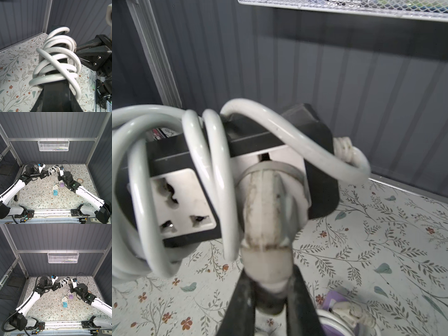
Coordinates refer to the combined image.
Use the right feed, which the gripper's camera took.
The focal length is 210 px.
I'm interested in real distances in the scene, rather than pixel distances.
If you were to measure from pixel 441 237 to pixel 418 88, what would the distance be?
11.19 inches

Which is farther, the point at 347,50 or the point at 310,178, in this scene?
the point at 347,50

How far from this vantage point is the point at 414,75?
16.16 inches

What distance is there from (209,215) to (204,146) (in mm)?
35

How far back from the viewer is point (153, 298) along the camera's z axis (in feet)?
1.194

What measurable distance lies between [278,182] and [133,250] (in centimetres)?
6.9

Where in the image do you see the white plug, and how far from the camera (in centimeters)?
(267, 200), 7.7 centimeters

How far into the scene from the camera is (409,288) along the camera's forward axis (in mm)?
383

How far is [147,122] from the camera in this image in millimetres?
92

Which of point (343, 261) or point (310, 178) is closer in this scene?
point (310, 178)

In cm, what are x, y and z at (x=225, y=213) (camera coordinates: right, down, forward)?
(-2.2, 1.6, 8.3)

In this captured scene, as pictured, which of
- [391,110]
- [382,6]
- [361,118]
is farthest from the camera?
[361,118]

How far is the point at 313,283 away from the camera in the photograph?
38.5 centimetres

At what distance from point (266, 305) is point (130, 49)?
788 mm

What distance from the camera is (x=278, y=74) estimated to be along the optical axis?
54.1cm

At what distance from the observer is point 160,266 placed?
0.089 meters

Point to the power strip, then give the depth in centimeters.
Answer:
[167,158], 9.0 centimeters

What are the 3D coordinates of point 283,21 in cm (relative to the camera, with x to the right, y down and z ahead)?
(0.6, -30.8, 45.8)

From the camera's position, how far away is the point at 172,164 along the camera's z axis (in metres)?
0.091
